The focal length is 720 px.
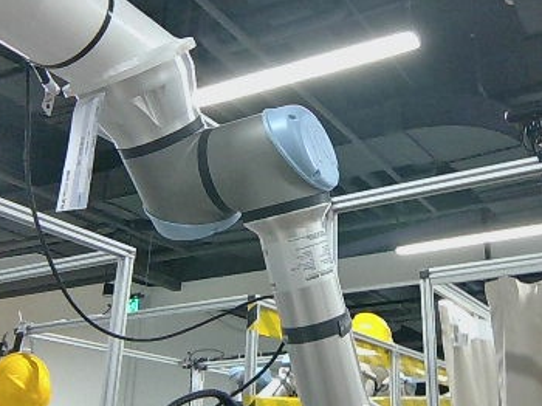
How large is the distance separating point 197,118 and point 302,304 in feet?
0.895

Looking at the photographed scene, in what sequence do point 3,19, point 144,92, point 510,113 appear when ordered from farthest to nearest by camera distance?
point 510,113 → point 144,92 → point 3,19

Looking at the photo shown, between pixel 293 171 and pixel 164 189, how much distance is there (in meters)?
0.174

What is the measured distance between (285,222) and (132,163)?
21.0cm

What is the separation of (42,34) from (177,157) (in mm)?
217

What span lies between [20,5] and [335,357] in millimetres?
524

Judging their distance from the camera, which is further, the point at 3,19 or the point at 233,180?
the point at 233,180

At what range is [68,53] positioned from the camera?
80.8 centimetres

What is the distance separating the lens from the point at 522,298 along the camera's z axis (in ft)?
6.567

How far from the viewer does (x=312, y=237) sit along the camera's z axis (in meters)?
0.891

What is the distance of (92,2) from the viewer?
79.9cm

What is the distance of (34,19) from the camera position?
0.760m

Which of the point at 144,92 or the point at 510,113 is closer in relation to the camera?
the point at 144,92

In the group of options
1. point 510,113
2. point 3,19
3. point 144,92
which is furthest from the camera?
point 510,113

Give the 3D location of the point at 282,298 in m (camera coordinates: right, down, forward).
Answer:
(0.015, 0.117, 0.898)

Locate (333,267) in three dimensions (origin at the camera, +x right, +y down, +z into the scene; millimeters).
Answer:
(80, 82, 917)

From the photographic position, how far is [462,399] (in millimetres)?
2270

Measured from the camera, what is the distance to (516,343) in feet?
6.486

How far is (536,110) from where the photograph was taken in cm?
144.4

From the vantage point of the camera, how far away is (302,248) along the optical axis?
2.911ft

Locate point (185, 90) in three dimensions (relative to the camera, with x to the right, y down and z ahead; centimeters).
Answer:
(-10.7, -14.1, 90.3)

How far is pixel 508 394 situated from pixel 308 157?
137.9 centimetres
